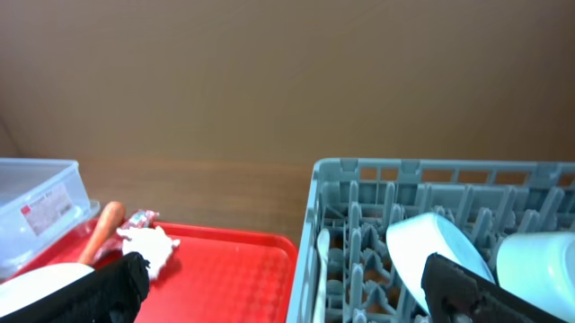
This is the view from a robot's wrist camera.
the red tray at pixel (x=222, y=283) target offset from the fingertips (millimetres)	left by 89 / down by 253 / forward by 225
the white spoon at pixel (x=324, y=234) approach depth from fingertips (millimetres)	262
the white spoon at pixel (x=324, y=234) lateral side relative to the gripper	right
